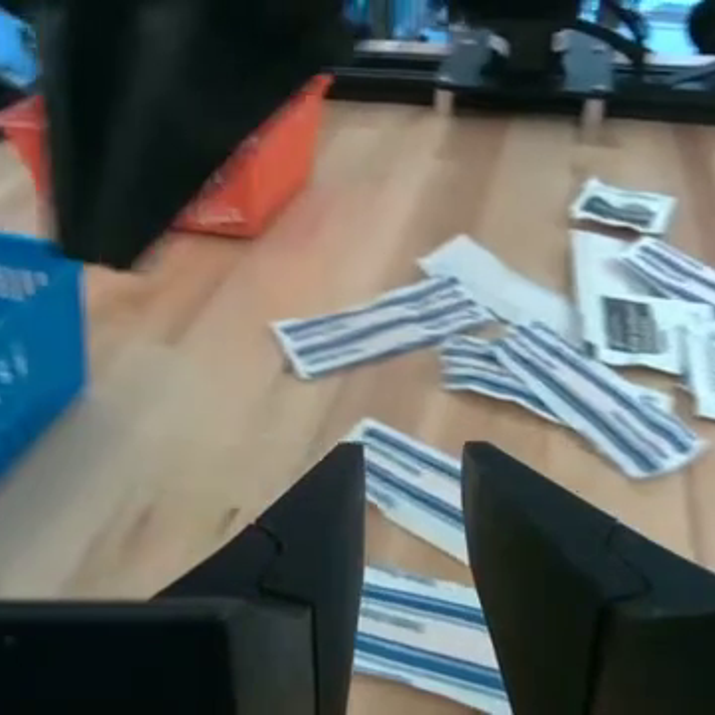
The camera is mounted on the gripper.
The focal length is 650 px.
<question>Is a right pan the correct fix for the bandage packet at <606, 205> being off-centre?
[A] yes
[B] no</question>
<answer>A</answer>
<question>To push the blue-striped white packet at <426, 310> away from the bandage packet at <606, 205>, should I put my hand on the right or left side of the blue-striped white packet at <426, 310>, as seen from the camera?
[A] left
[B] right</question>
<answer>B</answer>
